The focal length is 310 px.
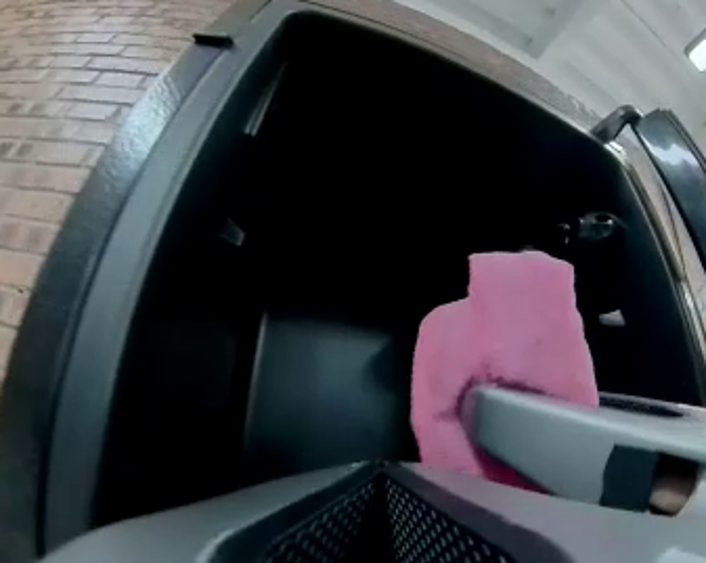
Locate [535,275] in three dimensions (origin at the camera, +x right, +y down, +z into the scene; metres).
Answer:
(0.082, -0.004, 0.130)

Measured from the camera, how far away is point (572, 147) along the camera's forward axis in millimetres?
237

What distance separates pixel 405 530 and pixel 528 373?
3.02 inches

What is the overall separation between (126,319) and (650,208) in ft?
1.16

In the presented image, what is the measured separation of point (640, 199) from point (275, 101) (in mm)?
306

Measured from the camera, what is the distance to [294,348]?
1.278 ft

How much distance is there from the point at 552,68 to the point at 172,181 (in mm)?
2411

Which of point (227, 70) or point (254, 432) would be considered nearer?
point (227, 70)

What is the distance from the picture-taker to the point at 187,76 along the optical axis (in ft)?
0.39

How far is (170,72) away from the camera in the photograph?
0.12 m

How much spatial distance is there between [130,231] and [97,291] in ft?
0.07

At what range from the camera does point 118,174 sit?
9.0 cm

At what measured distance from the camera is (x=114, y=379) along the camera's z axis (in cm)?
6.7

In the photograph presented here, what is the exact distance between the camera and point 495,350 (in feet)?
0.40

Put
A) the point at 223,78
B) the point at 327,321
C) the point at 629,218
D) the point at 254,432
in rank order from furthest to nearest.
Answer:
the point at 327,321, the point at 254,432, the point at 629,218, the point at 223,78

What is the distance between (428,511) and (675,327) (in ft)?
0.78

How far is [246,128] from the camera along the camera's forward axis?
162mm

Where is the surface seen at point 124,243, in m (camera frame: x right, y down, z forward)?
(-0.065, -0.012, 0.081)

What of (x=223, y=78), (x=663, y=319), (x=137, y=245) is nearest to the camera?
(x=137, y=245)

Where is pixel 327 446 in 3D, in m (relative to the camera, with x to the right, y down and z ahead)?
(-0.033, 0.198, 0.350)

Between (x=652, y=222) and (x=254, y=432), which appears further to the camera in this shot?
(x=254, y=432)

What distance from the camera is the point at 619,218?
22.8cm

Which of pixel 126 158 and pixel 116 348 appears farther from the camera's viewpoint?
pixel 126 158
